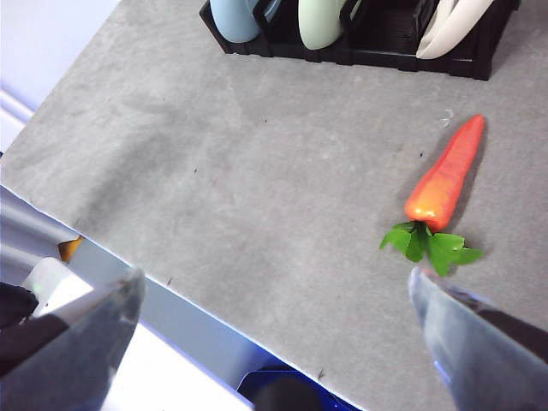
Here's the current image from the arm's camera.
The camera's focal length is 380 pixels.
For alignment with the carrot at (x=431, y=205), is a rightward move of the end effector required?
Yes
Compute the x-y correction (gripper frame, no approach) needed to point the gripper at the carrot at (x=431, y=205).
5.5 inches right / 2.2 inches down
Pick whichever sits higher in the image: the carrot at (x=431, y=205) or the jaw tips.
The carrot at (x=431, y=205)
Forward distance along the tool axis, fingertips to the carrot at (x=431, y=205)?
Approx. 8.5 inches
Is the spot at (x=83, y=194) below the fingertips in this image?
No
